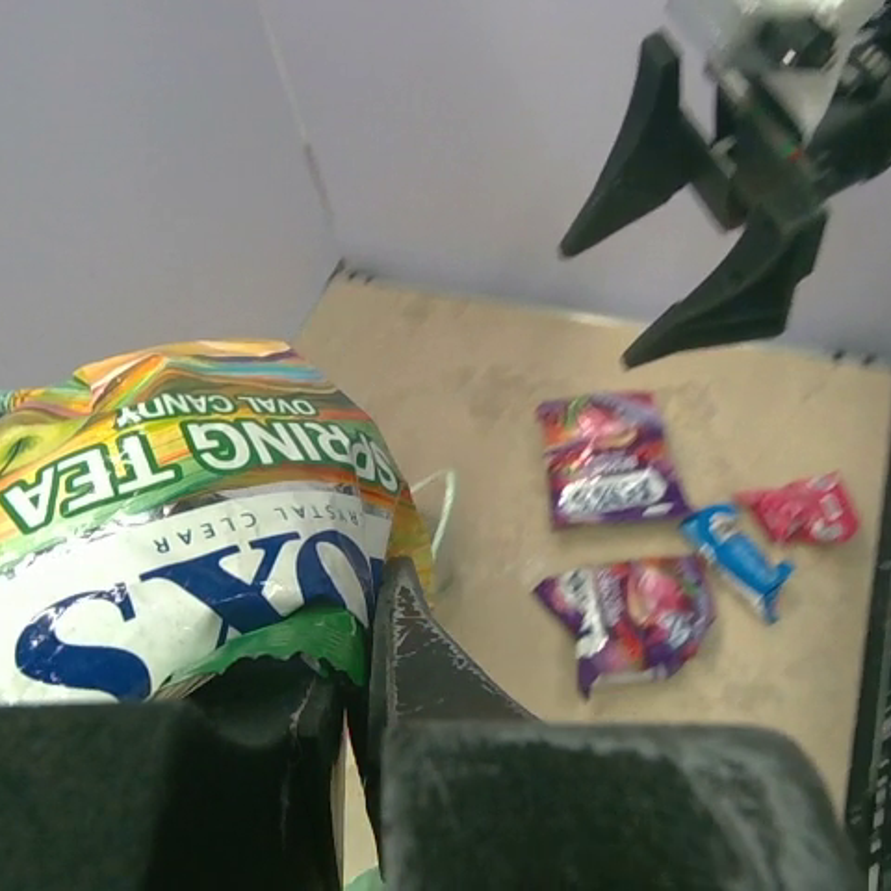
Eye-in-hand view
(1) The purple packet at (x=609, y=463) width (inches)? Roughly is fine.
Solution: approximately 5 inches
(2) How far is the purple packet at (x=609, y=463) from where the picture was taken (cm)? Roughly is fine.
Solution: approximately 71 centimeters
